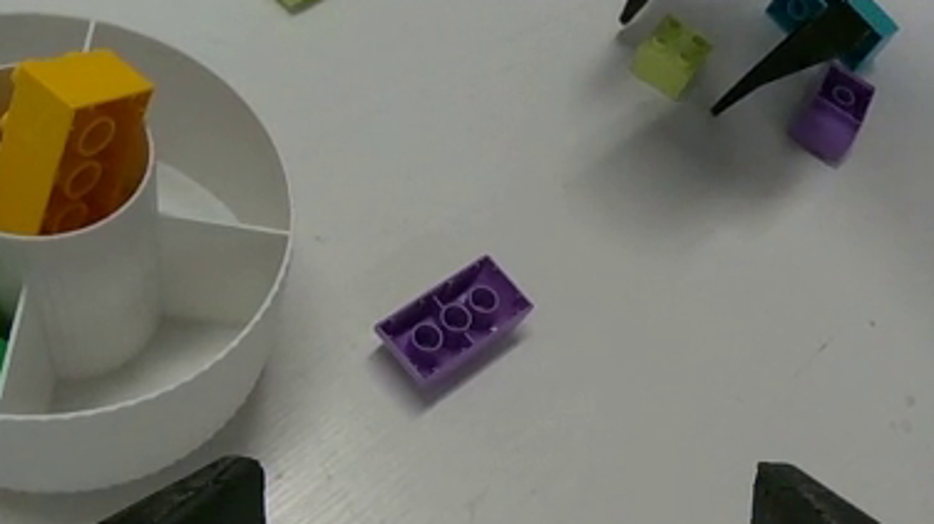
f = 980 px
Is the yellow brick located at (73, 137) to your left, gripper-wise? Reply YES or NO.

YES

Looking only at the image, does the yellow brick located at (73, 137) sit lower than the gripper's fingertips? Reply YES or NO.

NO

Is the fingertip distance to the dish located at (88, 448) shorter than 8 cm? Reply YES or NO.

NO

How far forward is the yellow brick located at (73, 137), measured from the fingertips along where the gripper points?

135 mm

